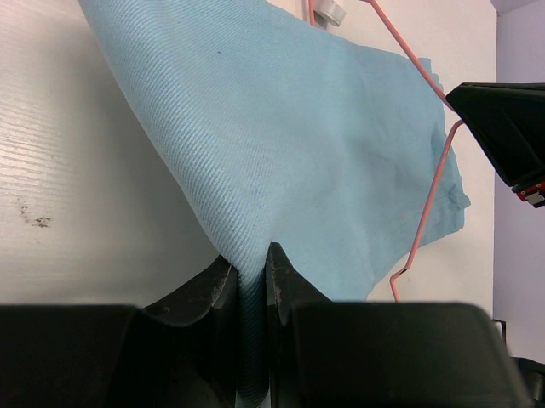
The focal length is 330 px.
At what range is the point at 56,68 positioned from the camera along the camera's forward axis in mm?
191

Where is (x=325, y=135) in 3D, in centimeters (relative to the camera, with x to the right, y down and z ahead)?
(5.3, -6.8, 30.8)

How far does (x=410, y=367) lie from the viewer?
0.030 m

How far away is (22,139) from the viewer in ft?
0.592

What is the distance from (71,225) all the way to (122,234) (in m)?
0.030

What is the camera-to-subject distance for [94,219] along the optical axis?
204 millimetres

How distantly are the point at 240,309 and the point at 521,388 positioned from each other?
0.301 ft

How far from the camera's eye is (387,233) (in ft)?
1.313

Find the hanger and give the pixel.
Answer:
(430,191)

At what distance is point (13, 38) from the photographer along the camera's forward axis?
178 millimetres

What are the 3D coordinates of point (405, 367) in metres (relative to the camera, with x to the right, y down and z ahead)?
(0.013, 0.015, 0.030)

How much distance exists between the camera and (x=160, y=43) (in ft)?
0.462

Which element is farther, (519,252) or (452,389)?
(519,252)

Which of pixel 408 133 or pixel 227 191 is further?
pixel 408 133

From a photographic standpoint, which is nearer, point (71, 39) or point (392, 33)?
point (71, 39)

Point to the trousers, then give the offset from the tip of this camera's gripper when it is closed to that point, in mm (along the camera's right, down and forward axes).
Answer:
[306, 144], offset (37, -71, 130)

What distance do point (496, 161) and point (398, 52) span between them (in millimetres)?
268

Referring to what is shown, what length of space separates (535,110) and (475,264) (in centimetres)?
50.3

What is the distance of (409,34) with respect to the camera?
1.488 ft
